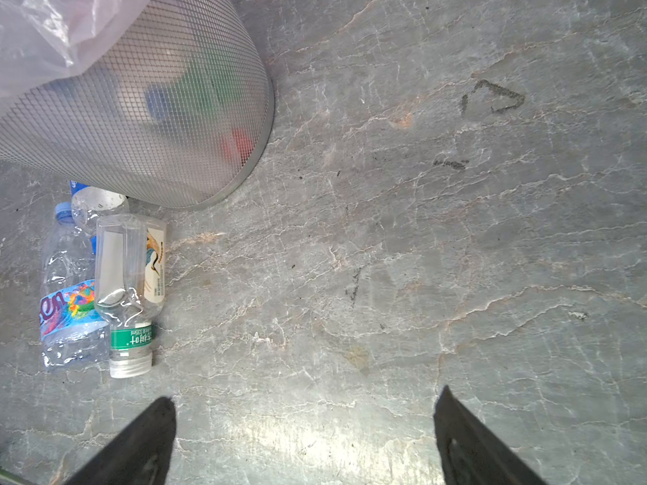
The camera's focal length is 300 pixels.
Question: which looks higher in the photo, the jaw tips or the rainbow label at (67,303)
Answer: The rainbow label at (67,303).

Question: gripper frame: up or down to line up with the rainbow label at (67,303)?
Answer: Down.

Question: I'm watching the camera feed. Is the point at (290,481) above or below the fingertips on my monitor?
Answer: Below.

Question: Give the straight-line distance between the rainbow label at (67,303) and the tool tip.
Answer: 376 mm.

